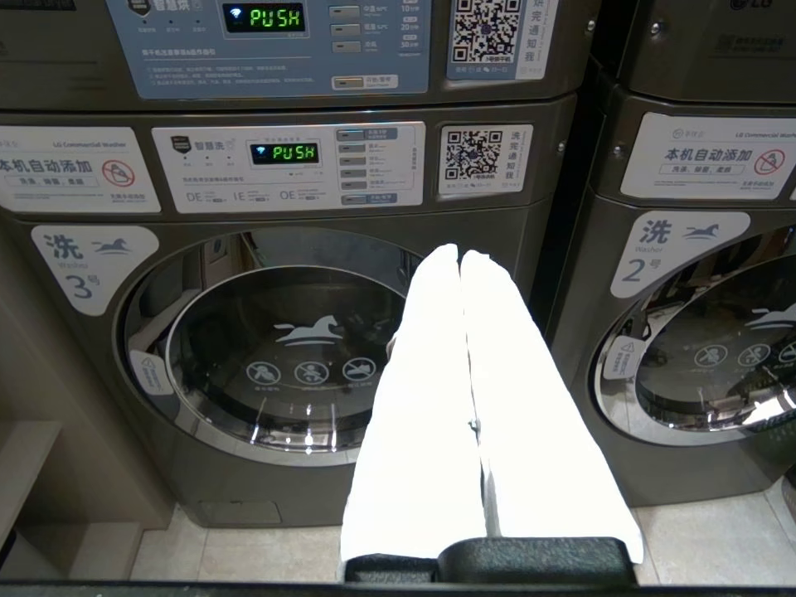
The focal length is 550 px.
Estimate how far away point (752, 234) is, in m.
0.71
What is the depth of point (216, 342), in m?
0.81
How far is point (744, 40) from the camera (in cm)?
53.0
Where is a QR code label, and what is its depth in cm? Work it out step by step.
Pixel: (484, 150)
Endpoints: (443, 160), (528, 158)
Apparent size = sqrt((528 - 443)**2 + (160 - 158)**2) = 85 px
True size ~ 9.8 cm
Depth = focal length * true size / apparent size = 550 * 9.8 / 85 = 63.4 cm
